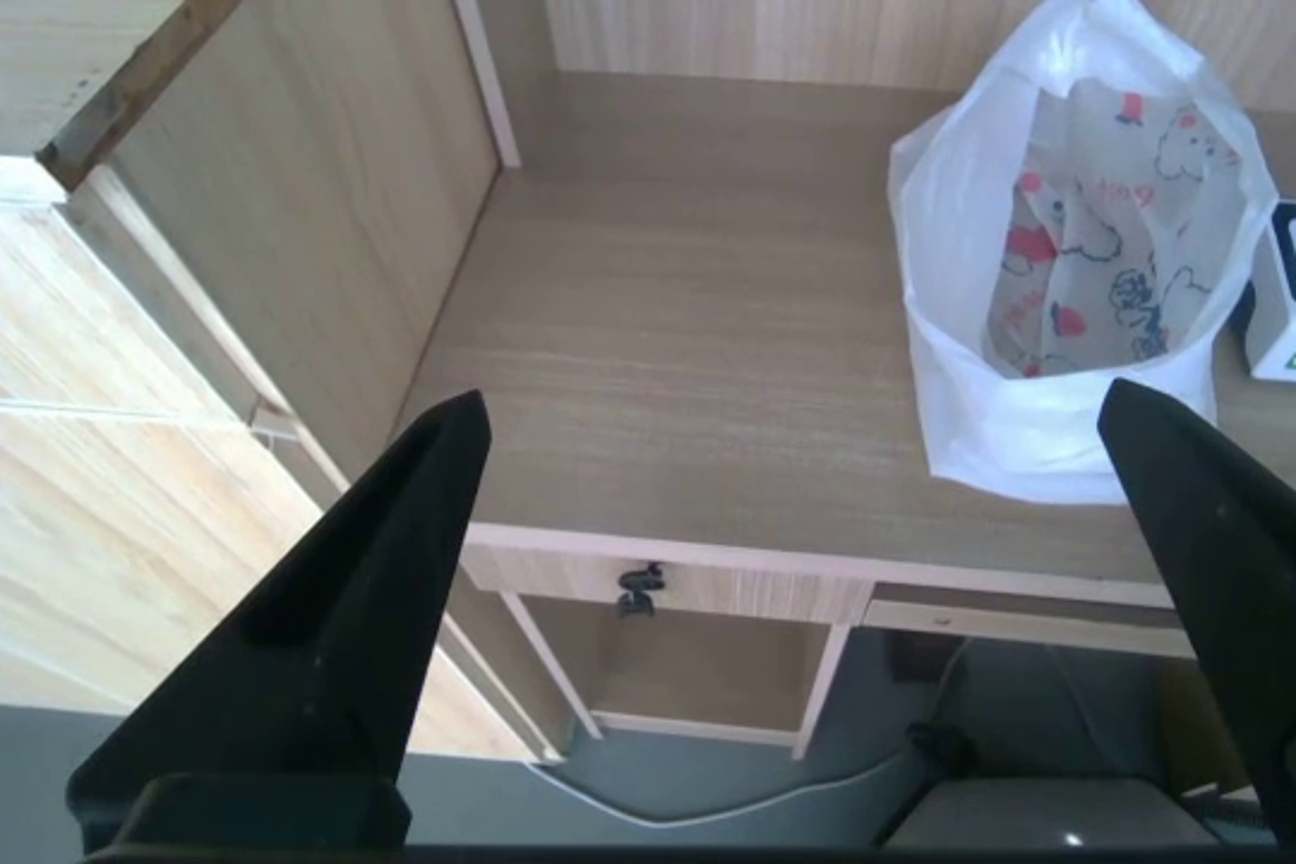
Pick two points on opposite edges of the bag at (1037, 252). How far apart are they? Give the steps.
Real size: about 19.7 cm
Opposite edges: (898, 252), (1251, 252)
Size in pixels = 1251 - 898 = 353 px
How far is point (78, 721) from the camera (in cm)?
116.7
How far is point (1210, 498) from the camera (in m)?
0.102
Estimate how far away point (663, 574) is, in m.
0.529
